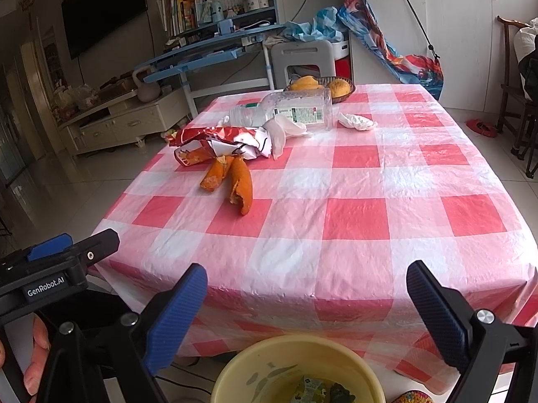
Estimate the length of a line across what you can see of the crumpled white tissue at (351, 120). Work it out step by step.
Actual span ≈ 5.5 cm
Opposite edges: (337, 118), (375, 126)
Span in pixels = √((375 - 337)² + (126 - 118)²) = 39 px
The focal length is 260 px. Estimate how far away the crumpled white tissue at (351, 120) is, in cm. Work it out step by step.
Distance from the camera = focal length · actual span / span in pixels = 260 · 5.5 / 39 = 36.7 cm
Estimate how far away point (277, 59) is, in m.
1.185
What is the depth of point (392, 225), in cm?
20.5
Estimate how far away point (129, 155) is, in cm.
147.5
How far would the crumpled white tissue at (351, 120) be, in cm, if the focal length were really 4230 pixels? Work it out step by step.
Distance from the camera = focal length · actual span / span in pixels = 4230 · 5.5 / 39 = 596.5 cm
